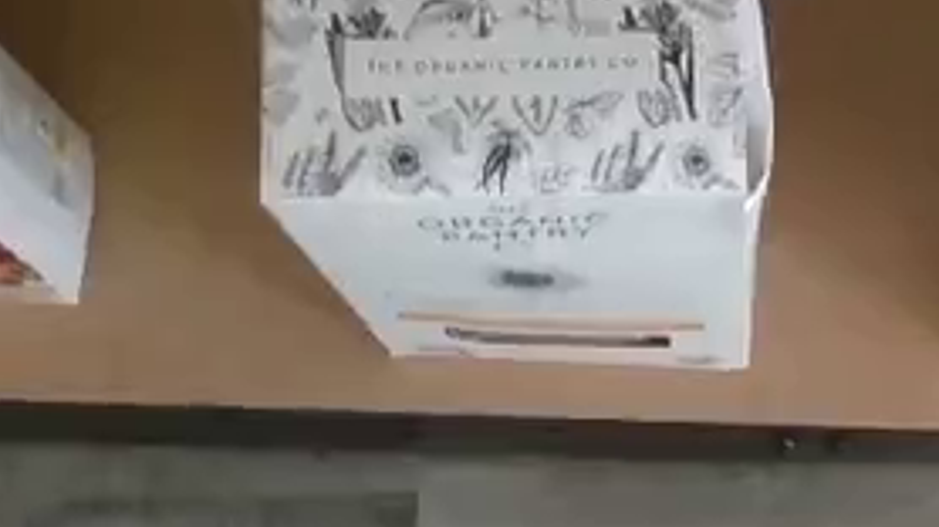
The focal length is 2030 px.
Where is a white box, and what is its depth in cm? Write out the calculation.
Pixel: (515, 160)
Endpoints: (265, 152), (768, 171)
Span in pixels = sqrt((768 - 265)^2 + (171 - 152)^2) = 503 px
Actual span: about 12.2 cm
Depth = focal length * actual span / span in pixels = 2030 * 12.2 / 503 = 49.2 cm
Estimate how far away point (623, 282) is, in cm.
56.2
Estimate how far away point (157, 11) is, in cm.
69.1
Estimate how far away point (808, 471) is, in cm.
73.8
